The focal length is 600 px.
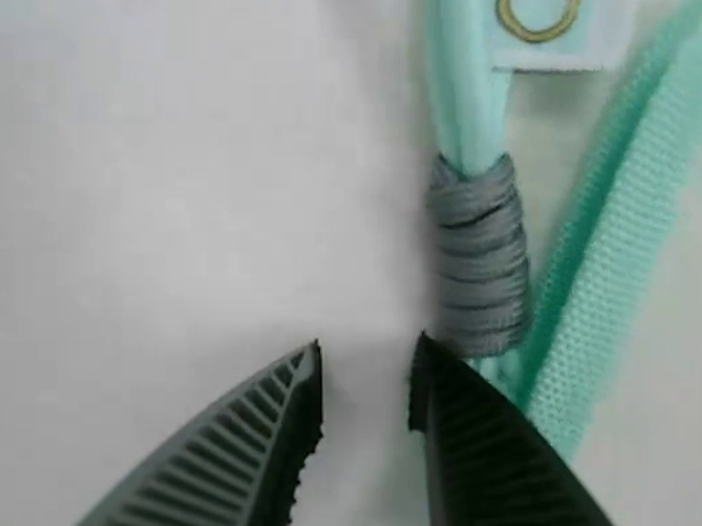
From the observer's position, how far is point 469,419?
10.0cm

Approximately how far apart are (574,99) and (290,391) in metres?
0.08

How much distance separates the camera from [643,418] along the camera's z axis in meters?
0.14

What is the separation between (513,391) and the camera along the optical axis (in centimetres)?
13.8

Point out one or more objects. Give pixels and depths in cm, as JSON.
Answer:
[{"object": "grey wrap", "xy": [476, 253], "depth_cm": 12.6}]

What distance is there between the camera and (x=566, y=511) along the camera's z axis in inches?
3.19

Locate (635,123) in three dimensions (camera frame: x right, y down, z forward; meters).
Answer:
(0.057, -0.028, 0.121)

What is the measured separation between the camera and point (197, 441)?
0.329ft

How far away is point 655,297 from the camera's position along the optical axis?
13.1 centimetres

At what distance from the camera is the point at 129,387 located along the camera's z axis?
0.492 feet

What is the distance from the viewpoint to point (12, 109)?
132 mm

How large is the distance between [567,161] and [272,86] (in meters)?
0.06

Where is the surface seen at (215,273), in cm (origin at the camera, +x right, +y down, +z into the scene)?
(-3.1, 0.2, 13.9)

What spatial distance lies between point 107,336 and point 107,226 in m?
0.03

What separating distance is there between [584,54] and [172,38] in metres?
0.08
